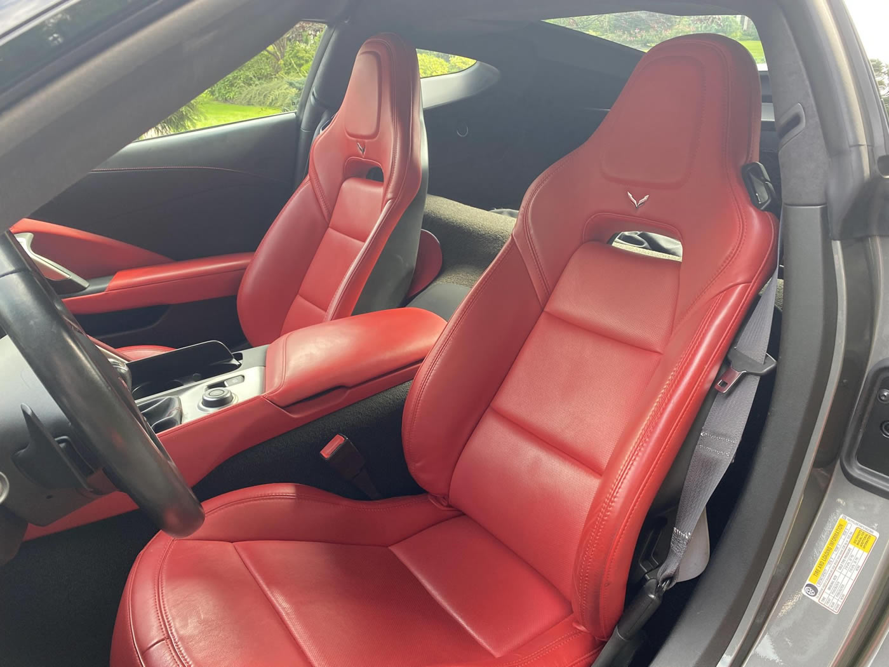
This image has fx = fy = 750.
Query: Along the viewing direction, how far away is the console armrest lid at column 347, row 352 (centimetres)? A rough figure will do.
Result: ~134 cm
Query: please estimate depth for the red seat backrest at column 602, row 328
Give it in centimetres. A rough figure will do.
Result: ~121 cm
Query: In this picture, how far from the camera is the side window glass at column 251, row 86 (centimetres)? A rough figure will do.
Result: ~171 cm
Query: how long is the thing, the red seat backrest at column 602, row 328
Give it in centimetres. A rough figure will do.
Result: ~86 cm
